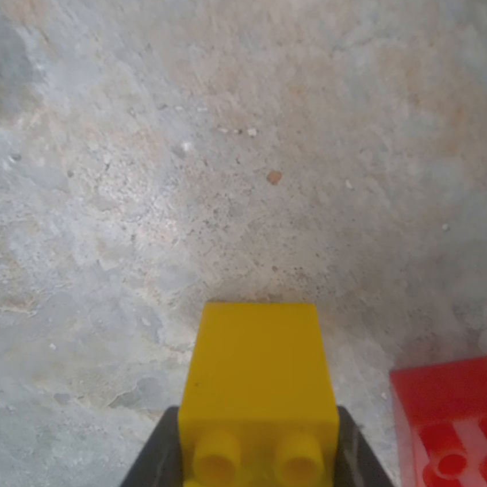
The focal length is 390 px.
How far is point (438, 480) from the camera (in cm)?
10.6
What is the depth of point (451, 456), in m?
0.103
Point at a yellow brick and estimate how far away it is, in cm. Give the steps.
Location: (257, 410)
Endpoints: (178, 414), (337, 414)
Span in the image = 337 − 178 = 159 px
Real span ≈ 3.2 cm
Depth = focal length × real span ÷ span in the image = 390 × 3.2 ÷ 159 = 7.8 cm
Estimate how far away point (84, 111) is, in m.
0.096
